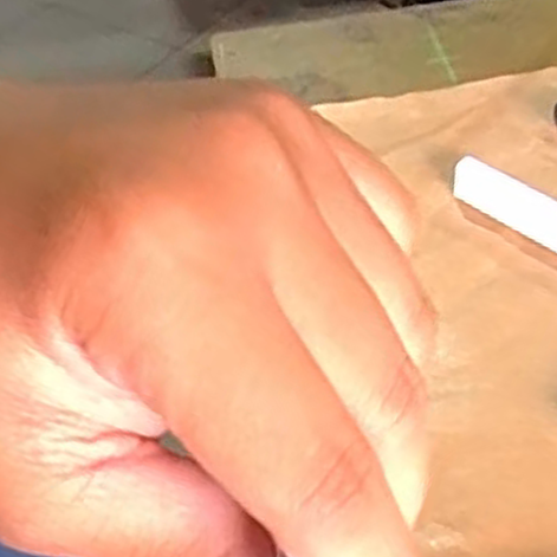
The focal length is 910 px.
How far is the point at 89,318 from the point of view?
106 millimetres

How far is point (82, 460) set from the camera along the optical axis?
0.414ft

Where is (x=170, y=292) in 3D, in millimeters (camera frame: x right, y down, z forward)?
(-12, 2, 104)

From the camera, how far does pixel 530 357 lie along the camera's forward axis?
10.93 inches

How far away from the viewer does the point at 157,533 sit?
0.128 m

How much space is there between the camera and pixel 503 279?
30.7cm

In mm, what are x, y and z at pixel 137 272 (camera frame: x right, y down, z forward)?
(-15, 0, 103)

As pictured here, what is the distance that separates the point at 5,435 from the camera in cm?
12.3

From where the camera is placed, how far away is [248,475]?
108 mm

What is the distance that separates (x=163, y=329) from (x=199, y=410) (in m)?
0.011

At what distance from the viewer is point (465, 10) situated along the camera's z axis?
43.2 centimetres

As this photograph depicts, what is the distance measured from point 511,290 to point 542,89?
122 mm

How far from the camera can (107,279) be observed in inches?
4.08

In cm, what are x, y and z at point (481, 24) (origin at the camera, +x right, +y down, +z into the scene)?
(9.5, -11.8, 42.4)
